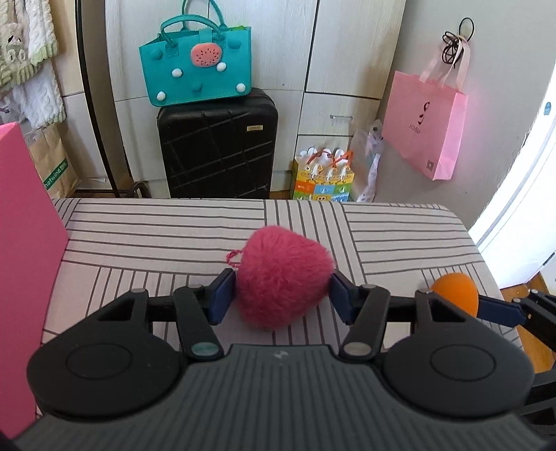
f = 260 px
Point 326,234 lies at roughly 21.1 cm from the camera.
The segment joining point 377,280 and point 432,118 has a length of 63.4 cm.
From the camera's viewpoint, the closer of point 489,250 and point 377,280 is point 377,280.
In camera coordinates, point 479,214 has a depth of 53.9 cm.
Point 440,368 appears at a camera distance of 4.5 cm.
